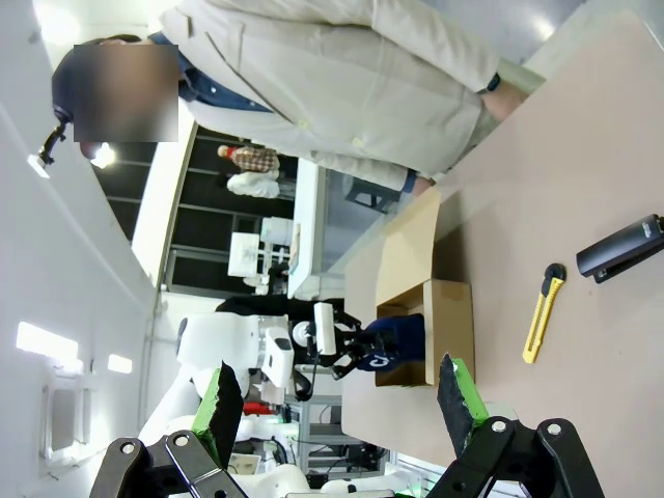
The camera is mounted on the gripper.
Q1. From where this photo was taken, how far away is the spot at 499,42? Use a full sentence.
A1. Along the camera's viewing axis, the spot at 499,42 is 172.6 cm out.

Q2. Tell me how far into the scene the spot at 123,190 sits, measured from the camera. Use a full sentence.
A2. In camera coordinates, the spot at 123,190 has a depth of 593.5 cm.

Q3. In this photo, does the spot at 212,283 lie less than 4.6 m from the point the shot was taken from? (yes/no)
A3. No

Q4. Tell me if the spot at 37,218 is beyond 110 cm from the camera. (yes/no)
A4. Yes

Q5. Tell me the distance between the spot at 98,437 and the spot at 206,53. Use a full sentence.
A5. In the real scene, the spot at 98,437 and the spot at 206,53 are separated by 383.1 cm, point to point.

